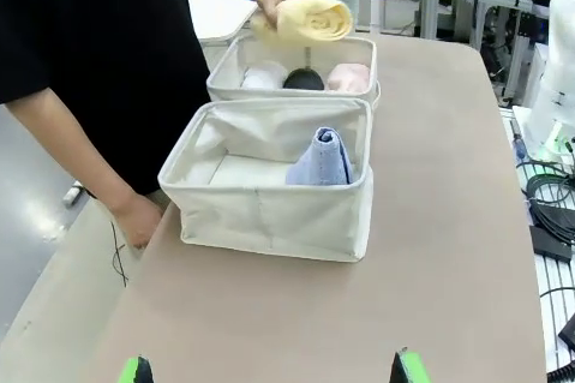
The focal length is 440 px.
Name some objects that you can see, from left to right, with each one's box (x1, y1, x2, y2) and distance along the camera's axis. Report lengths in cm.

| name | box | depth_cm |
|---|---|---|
| white fabric storage bin | [158, 97, 372, 262] | 73.6 |
| white fabric storage bin | [208, 35, 381, 108] | 77.2 |
| blue rolled cloth | [286, 127, 352, 186] | 48.8 |
| pink rolled cloth | [327, 64, 370, 94] | 74.9 |

